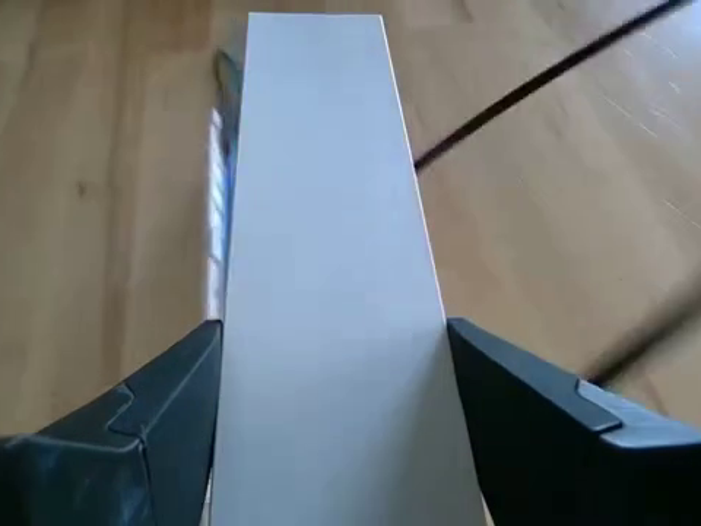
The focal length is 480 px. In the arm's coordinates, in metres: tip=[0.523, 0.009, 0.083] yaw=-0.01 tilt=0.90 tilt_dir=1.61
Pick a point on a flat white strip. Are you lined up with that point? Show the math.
Flat white strip: at (324, 249)
Spot straight below the gripper: (342, 345)
Offset right in the picture ≈ -0.004 m
Offset up in the picture ≈ 0.019 m
Picture right, in the arm's axes = (cos(yaw), sin(yaw)) = (cos(-0.01), sin(-0.01)) = (1.000, -0.010)
Picture up, in the arm's axes = (-sin(yaw), cos(yaw)) = (0.010, 1.000)
Move = offset right × picture right + offset up × picture up = -0.004 × (1.000, -0.010) + 0.019 × (0.010, 1.000) = (-0.004, 0.019) m
New position = tip + move = (0.523, 0.009) + (-0.004, 0.019) = (0.519, 0.028) m
Length of the move = √((-0.004)² + 0.019²) = 0.019 m
Lined up (within 0.02 m)? 0.019 < 0.02, so yes
